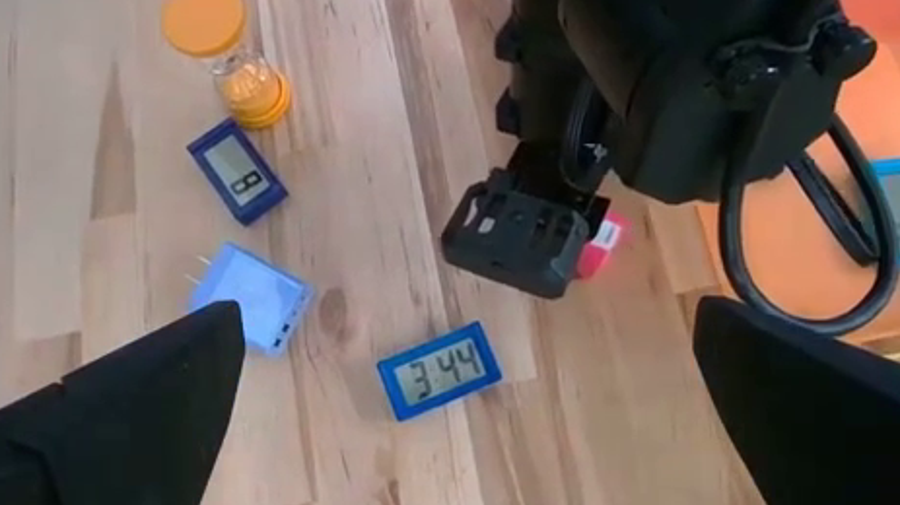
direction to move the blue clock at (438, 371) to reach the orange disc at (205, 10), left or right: left
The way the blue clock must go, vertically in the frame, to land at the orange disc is up.
